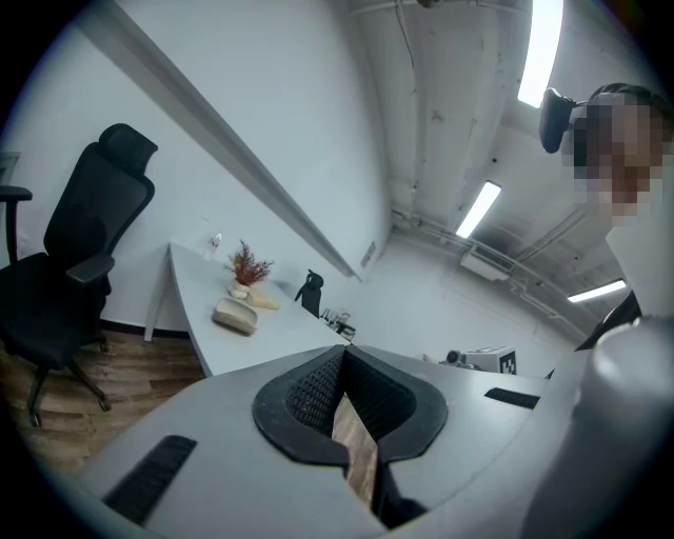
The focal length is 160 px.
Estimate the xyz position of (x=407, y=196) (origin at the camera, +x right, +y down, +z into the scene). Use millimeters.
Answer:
(1240, -1330, 2666)

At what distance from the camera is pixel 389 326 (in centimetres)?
326.0

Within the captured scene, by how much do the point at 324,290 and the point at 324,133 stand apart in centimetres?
218.0

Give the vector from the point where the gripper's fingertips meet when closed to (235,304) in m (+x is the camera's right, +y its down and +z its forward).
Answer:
(-0.425, 0.093, 0.451)

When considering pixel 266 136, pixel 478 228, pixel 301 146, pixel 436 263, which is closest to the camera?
pixel 266 136

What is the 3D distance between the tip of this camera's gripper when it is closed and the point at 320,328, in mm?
1075

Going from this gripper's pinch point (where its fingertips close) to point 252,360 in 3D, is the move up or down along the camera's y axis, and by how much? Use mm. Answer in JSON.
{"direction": "down", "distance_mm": 224}

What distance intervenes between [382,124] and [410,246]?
2.726m

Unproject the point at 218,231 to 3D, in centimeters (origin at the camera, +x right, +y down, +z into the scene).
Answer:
(-85.4, -26.2, 94.9)

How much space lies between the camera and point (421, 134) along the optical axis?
1.513 m

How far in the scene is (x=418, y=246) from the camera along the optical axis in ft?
11.827

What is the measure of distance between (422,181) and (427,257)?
179.2 cm

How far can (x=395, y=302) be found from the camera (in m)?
3.389

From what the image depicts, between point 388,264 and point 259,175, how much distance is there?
129.46 inches

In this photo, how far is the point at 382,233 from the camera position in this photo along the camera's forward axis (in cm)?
337.7

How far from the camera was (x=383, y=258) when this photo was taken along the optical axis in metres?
3.807

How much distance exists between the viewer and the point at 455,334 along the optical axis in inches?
108.35

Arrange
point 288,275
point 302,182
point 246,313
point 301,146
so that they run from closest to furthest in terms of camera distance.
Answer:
point 246,313 → point 301,146 → point 302,182 → point 288,275

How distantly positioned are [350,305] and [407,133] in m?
3.425

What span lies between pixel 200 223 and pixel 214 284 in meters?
0.482

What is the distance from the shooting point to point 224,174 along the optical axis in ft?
2.655

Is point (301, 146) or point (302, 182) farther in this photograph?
point (302, 182)

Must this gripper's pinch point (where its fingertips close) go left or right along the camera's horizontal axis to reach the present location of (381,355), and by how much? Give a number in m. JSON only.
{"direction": "right", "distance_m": 0.019}

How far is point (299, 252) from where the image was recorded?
177.0 cm

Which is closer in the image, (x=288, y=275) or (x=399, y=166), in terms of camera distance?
(x=288, y=275)

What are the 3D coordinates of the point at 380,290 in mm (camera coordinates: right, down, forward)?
(944, 507, 3587)

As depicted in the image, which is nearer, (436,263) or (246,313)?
(246,313)
